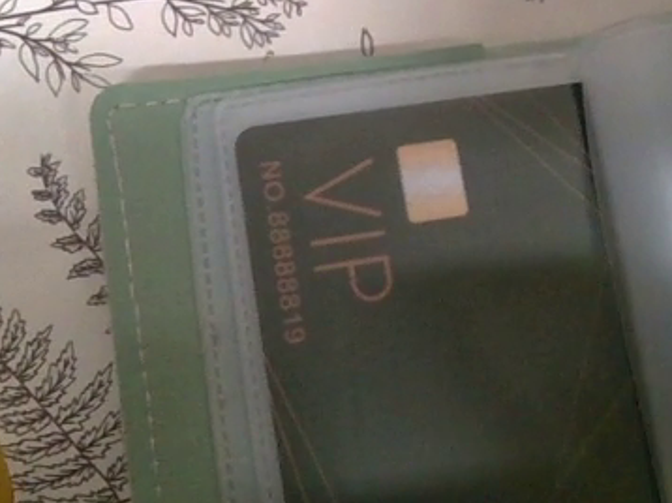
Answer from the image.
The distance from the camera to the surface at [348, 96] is 10 cm.
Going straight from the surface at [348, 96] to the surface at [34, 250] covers 5 cm.
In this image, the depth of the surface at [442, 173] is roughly 10 cm.
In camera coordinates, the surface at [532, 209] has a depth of 10 cm.
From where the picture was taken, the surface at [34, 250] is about 11 cm away.
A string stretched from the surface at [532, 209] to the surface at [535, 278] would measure 1 cm.
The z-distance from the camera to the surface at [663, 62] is 10 cm.
